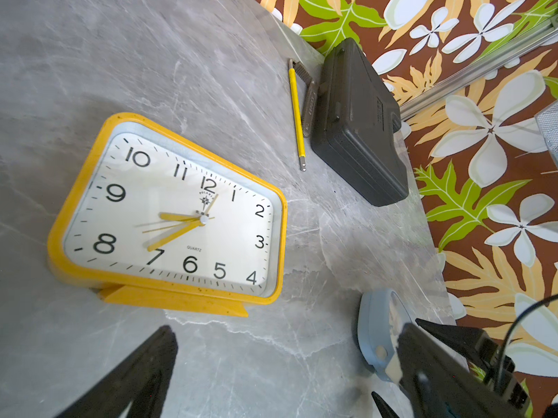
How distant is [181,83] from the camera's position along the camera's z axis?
23.0 cm

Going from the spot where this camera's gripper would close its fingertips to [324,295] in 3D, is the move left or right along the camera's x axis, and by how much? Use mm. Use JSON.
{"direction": "right", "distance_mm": 52}

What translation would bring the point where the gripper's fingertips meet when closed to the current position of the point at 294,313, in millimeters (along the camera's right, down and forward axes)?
(13, 53, 151)

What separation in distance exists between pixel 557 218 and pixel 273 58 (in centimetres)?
66.3

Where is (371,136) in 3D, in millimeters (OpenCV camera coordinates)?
(138, -102, 347)

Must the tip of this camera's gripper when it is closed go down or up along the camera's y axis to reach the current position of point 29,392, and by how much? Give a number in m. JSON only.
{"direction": "down", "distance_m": 0.037}

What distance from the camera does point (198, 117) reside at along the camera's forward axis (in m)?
0.23

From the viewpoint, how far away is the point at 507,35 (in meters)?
0.53

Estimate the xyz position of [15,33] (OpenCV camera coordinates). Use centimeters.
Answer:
(-17.1, -10.7, 15.7)

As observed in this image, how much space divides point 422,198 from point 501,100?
287 mm

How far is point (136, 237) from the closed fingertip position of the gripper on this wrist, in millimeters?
108

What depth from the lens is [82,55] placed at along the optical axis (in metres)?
0.18

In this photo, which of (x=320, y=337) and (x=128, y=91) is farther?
(x=320, y=337)

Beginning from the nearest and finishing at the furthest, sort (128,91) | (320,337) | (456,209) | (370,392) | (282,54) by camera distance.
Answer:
(128,91)
(320,337)
(370,392)
(282,54)
(456,209)

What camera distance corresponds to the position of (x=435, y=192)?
0.67m

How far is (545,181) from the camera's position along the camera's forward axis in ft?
1.65

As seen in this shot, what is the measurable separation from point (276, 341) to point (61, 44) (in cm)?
28.1

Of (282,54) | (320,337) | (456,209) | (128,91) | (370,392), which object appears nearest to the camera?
(128,91)

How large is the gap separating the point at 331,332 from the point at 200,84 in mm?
295

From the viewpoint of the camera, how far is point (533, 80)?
0.53 meters

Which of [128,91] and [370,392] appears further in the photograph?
[370,392]

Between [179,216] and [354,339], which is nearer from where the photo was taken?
[179,216]

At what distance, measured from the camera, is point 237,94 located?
10.89 inches

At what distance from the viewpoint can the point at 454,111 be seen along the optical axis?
64.6 cm

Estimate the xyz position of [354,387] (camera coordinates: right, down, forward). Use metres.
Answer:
(0.089, 0.198, 0.276)

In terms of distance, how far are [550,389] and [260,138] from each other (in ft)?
2.48

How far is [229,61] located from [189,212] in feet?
0.66
